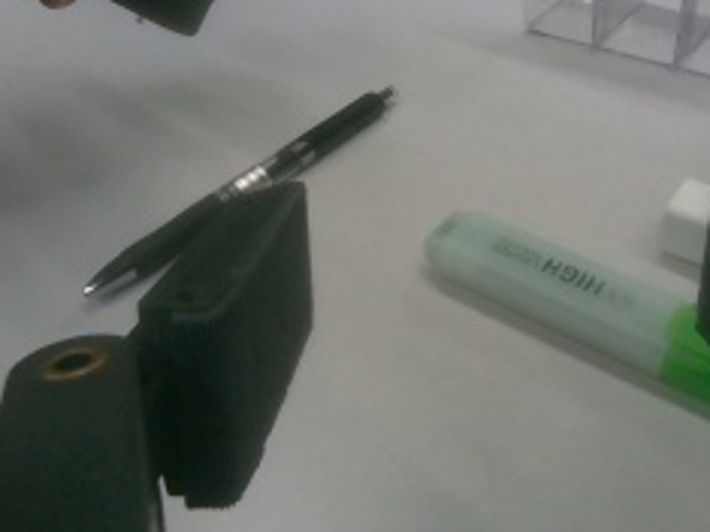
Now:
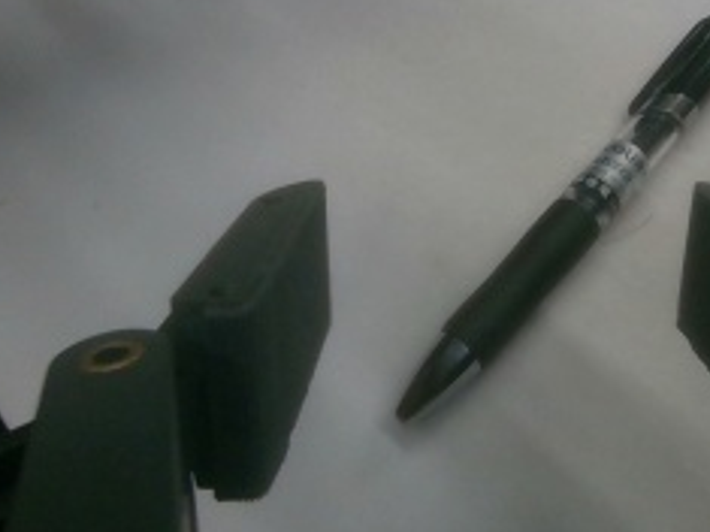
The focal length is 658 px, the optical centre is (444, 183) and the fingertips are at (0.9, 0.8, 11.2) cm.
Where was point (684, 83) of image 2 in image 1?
[309, 136]
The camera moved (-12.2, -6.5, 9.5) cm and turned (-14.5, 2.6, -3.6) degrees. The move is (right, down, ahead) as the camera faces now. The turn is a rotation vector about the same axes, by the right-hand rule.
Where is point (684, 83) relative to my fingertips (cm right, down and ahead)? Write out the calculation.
Same point in image 1: (309, 136)
Lens distortion: small
With the camera's turn undone = (309, 136) rotated by (14.5, -2.6, 3.6) degrees = (278, -50)
Parallax in x = 278 - 684 = -406 px
Pixels from centre = 278 - 444 = -166 px
Depth = (focal length * move right - pixels from centre * move ahead) / parallax = (658 * (-12.2) - (-166) * 9.5) / (-406) = (-8027.6 - (-1577)) / (-406) = -6450.6 / (-406) = 15.9 cm
Right of the camera = (x - centre x) * depth / focal length = (684 - 444) * 15.9 / 658 = 5.8 cm
Down from the camera = (y - centre y) * depth / focal length = (83 - 183) * 15.9 / 658 = -2.4 cm
Offset = (right, down, depth) - fingertips = (5.8, -2.4, 15.9) - (0.9, 0.8, 11.2) = (4.9, -3.2, 4.7) cm
Would closing now pinch that exact spot? no
